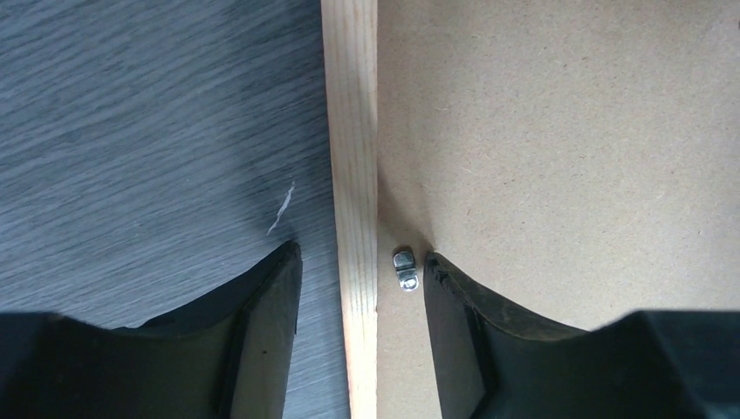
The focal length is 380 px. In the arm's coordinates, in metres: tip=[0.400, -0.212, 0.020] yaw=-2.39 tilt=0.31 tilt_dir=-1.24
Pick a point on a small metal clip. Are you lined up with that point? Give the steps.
Small metal clip: at (404, 262)
Where the gripper would land: (360, 248)
Error right in the image ~ 0.018 m
Error up in the image ~ -0.009 m
Image right, in the arm's axes = (cos(yaw), sin(yaw)) = (cos(-2.39), sin(-2.39)) = (-0.731, -0.683)
Image up, in the arm's axes = (-sin(yaw), cos(yaw)) = (0.683, -0.731)
Move = error right * image right + error up * image up = 0.018 * (-0.731, -0.683) + (-0.009) * (0.683, -0.731) = (-0.019, -0.006) m
Goal = tip + move = (0.400, -0.212) + (-0.019, -0.006) = (0.381, -0.218) m
Length of the move = sqrt((-0.019)**2 + (-0.006)**2) = 0.01992 m
Lined up (within 0.02 m)? 0.01992 < 0.02, so yes
